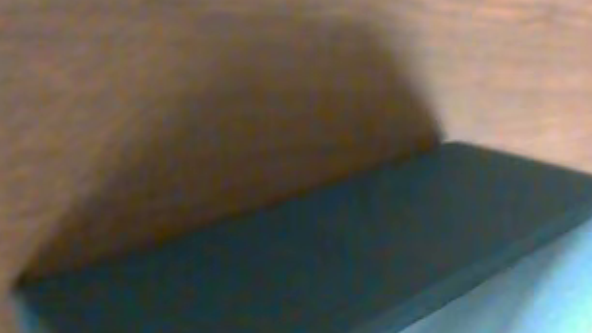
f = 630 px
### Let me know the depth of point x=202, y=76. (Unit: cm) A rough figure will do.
20 cm

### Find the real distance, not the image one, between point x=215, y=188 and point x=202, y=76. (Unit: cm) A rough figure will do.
4 cm

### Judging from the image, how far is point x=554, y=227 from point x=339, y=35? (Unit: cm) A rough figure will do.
10 cm

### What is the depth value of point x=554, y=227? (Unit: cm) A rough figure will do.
21 cm

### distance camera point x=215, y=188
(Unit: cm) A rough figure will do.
21 cm

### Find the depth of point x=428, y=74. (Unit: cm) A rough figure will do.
27 cm

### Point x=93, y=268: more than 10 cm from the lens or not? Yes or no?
yes

